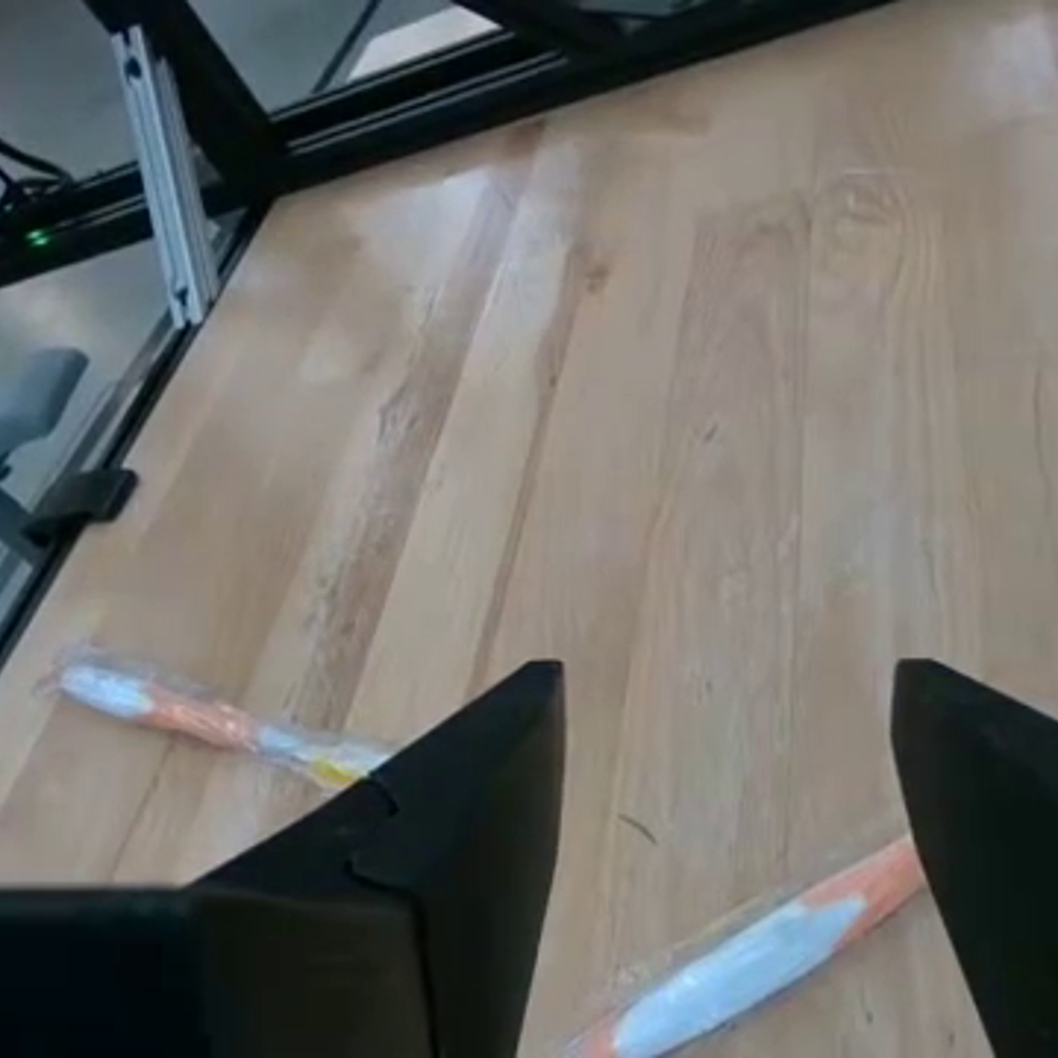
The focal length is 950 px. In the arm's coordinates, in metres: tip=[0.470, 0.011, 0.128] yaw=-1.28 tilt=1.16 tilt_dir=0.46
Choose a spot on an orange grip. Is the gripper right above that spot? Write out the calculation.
Orange grip: pixel (880, 880)
Going straight down, the gripper lands at: (908, 1008)
Gap right in the picture ≈ 0.000 m
Gap up in the picture ≈ 0.026 m
Picture right, in the arm's axes = (cos(yaw), sin(yaw)) = (cos(-1.28), sin(-1.28)) = (0.287, -0.958)
Picture up, in the arm's axes = (-sin(yaw), cos(yaw)) = (0.958, 0.287)
Move = gap right * picture right + gap up * picture up = 0.000 * (0.287, -0.958) + 0.026 * (0.958, 0.287) = (0.025, 0.007) m
Goal = tip + move = (0.470, 0.011) + (0.025, 0.007) = (0.495, 0.018) m
Length of the move = sqrt(0.025^2 + 0.007^2) = 0.026 m
Lined up (within 0.02 m)? 0.026 >= 0.02, so no
